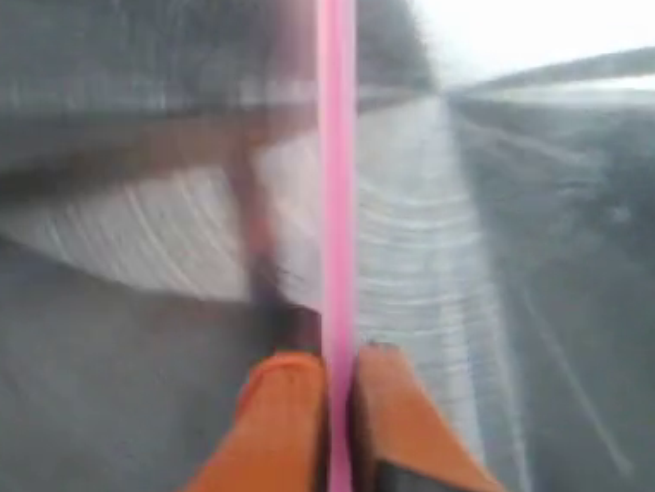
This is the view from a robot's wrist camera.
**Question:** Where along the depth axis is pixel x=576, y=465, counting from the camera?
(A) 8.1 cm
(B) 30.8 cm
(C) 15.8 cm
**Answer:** C

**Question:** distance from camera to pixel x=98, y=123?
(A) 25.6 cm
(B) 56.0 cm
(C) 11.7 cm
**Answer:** C

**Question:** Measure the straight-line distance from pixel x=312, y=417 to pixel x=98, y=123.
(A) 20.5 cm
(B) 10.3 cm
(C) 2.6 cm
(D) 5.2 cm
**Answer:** D

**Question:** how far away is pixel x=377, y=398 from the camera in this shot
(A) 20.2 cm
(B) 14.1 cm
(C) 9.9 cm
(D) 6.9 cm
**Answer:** C

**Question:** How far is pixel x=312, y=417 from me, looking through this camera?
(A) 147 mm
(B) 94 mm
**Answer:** B

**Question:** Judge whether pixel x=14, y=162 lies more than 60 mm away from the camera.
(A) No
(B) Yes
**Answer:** B

